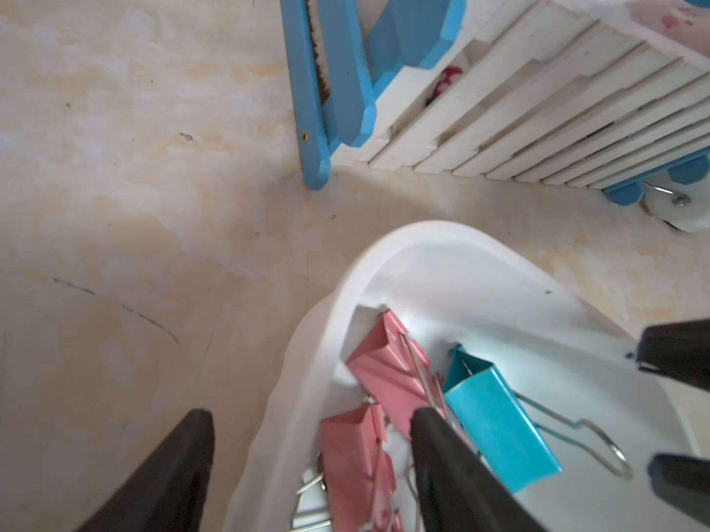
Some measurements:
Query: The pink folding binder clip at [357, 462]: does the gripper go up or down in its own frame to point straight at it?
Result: Shift down.
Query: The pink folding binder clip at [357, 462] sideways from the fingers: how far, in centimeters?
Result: Close to 1.9 cm to the right.
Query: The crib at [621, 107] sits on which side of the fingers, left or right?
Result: The crib at [621, 107]? right.
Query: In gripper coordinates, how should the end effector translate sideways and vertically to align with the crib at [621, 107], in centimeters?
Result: Go 15.9 cm to the right and 7.1 cm up.
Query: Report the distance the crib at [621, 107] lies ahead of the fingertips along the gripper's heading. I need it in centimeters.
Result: About 11.4 cm along the axis.
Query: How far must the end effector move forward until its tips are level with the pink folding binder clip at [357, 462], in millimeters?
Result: 11 mm or so.
